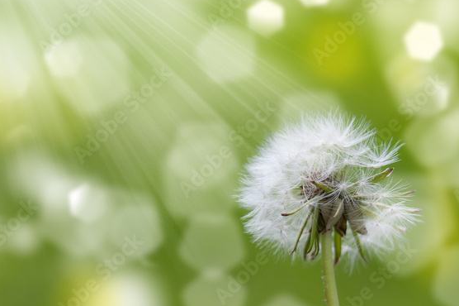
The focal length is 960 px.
Of the pair the dandelion seed and the spot at pixel (186, 235), the one farther out is the spot at pixel (186, 235).
Looking through the camera, the spot at pixel (174, 217) is about 297 mm away.
Measured from the camera, the spot at pixel (215, 237) is 296 mm away.
The range from the camera to the spot at pixel (455, 126) is 304 mm.
The real-world distance between the dandelion seed seen at (325, 190) and the spot at pixel (455, 126) is approximately 103 mm.
